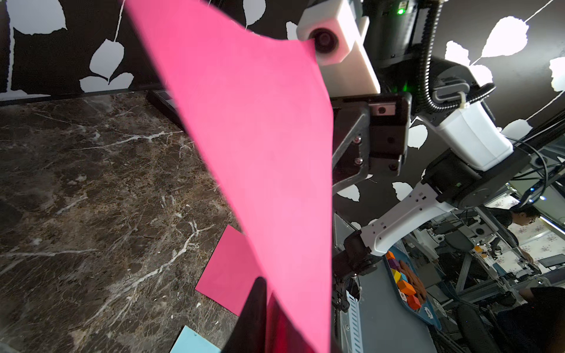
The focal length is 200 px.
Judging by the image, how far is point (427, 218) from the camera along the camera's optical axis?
39.7cm

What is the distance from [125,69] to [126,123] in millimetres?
172

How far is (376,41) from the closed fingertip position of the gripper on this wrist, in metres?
0.202

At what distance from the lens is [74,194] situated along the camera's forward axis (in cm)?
31.6

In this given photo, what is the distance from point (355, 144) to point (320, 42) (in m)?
0.077

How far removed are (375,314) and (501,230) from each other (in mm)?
446

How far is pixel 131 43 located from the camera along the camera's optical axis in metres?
0.502

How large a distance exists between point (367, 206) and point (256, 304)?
2.835ft

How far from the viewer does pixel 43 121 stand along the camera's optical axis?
357mm

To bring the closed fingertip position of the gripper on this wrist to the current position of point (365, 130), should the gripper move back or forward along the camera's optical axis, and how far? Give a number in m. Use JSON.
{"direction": "forward", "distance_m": 0.069}

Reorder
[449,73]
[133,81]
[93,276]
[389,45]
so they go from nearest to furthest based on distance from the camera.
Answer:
[389,45] < [449,73] < [93,276] < [133,81]

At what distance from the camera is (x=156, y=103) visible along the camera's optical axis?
1.859 feet

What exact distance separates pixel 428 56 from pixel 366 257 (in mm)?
431

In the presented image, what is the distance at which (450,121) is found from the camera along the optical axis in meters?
0.244

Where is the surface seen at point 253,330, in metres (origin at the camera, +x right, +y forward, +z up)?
(-0.008, 0.063, -0.047)

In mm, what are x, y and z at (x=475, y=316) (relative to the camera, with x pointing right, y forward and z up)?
(1334, 1327, -912)

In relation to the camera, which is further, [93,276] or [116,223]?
[116,223]

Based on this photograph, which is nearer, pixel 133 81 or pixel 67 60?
pixel 67 60

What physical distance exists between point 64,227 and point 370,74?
1.393ft

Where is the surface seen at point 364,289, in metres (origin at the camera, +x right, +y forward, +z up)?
(0.277, 0.632, -0.353)

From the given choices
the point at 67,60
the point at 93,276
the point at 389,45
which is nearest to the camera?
the point at 389,45

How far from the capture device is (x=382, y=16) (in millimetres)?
168

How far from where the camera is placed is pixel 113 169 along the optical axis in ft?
1.244

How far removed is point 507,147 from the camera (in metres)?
0.285

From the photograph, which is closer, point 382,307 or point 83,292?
point 83,292

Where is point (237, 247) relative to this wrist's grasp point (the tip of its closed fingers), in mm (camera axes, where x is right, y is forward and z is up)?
(-89, 348, -109)

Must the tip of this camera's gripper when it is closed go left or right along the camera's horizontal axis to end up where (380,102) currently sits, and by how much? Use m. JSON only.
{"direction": "right", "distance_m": 0.083}
